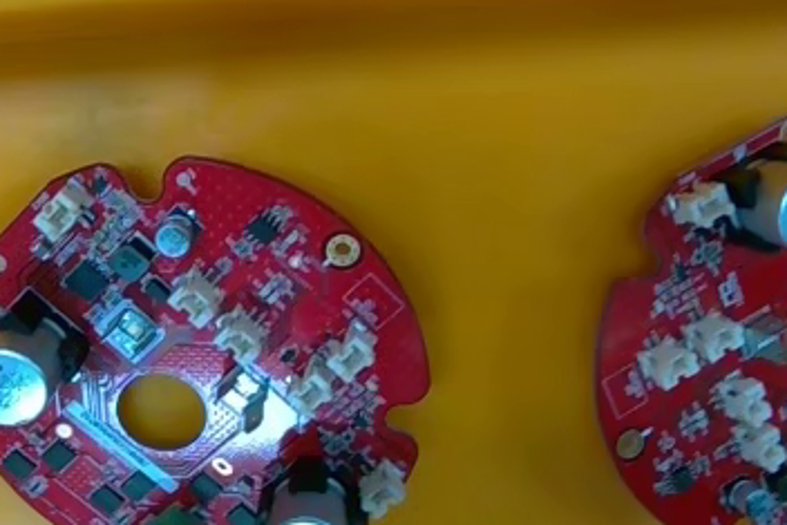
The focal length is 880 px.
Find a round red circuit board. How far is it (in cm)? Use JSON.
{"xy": [184, 398], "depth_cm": 17.8}
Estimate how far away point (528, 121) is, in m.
0.173
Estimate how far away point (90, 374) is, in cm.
17.0
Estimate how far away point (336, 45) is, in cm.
16.7
